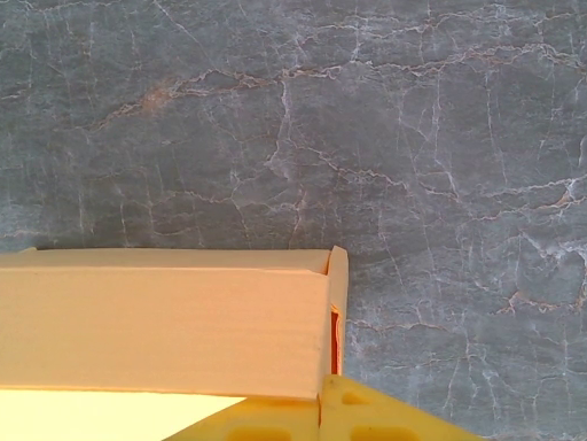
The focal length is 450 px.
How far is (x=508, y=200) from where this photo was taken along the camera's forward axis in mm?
200

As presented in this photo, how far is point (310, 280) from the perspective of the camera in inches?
3.58

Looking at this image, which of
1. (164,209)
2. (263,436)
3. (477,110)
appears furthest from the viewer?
(164,209)

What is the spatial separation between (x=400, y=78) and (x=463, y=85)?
0.029 metres

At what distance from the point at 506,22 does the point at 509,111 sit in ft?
0.130

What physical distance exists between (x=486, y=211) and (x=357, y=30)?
0.336 feet

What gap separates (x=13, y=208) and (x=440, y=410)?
0.765 feet

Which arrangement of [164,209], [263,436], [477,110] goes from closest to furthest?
[263,436], [477,110], [164,209]

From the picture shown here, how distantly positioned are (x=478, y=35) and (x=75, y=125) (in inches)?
7.67

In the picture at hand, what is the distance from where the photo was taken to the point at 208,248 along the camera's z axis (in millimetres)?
220

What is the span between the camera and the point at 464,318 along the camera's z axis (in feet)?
0.676

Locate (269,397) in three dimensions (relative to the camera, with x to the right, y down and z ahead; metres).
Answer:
(-0.004, 0.031, 0.079)

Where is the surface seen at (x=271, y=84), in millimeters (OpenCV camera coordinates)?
(-10, -63, 211)

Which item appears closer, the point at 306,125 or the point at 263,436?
the point at 263,436

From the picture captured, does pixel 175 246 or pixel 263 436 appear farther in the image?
pixel 175 246

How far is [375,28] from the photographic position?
0.203 metres

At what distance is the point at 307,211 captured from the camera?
8.36 inches

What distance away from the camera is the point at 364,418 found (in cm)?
7.1

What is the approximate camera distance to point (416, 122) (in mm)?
203

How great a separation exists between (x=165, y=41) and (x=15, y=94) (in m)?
0.080

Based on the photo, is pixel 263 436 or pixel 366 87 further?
pixel 366 87

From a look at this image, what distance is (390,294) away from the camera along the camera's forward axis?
21.0 centimetres

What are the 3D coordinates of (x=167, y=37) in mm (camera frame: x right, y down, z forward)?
(-59, -86, 216)
